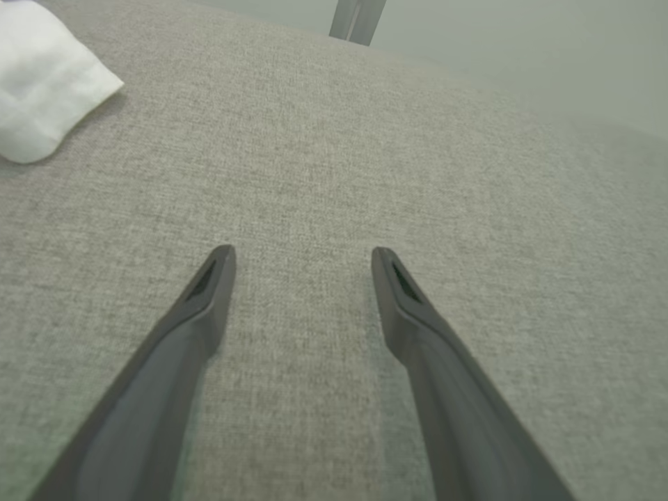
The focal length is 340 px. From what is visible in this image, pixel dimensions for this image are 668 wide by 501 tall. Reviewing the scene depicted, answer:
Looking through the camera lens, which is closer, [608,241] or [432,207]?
[432,207]

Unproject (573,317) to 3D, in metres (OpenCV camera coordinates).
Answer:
(0.086, 0.024, 0.131)

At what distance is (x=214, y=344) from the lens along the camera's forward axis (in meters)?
0.081

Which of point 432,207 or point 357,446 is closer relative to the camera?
point 357,446

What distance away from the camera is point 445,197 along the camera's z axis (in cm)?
15.3

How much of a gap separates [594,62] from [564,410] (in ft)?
2.686

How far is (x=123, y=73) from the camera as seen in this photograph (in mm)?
143

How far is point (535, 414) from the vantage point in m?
0.104

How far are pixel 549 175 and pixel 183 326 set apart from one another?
204mm

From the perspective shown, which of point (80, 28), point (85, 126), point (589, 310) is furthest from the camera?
point (80, 28)

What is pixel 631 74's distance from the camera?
0.700 meters

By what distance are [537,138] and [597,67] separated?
2.144 ft

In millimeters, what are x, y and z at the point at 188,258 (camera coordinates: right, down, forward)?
(-43, 2, 97)

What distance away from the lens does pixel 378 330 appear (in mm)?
103

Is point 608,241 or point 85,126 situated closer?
point 85,126

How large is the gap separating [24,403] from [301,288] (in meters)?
0.072

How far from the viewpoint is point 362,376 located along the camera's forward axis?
9.4 cm

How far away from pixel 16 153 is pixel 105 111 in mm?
41

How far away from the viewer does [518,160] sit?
0.197 m

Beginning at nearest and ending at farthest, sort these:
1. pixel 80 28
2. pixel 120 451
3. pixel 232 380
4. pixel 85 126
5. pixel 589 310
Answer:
pixel 120 451
pixel 232 380
pixel 85 126
pixel 589 310
pixel 80 28

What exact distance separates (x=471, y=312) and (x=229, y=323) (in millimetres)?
78

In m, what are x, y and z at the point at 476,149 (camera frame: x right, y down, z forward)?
(0.077, -0.055, 0.191)

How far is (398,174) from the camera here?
0.505ft
